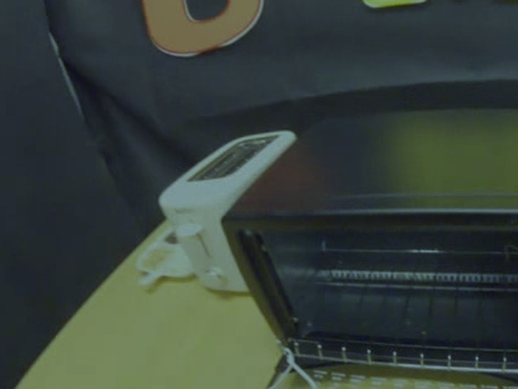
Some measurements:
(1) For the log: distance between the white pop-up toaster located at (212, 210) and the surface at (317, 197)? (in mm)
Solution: Close to 170mm.
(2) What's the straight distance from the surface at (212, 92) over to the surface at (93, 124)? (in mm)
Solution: Somewhere around 344mm.
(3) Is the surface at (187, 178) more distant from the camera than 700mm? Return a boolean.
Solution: False
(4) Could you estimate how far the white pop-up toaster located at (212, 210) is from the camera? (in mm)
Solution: Roughly 427mm.
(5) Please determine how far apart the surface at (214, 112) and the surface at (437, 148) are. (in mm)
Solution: They're about 549mm apart.
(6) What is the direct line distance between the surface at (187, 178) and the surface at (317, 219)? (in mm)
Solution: Looks like 289mm.
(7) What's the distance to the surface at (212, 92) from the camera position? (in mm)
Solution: Looks like 770mm.
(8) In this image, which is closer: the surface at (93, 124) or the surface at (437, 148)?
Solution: That would be the surface at (437, 148).
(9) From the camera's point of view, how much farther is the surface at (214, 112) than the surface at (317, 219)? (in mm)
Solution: About 520mm further away.
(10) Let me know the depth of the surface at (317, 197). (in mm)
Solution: Approximately 285mm.
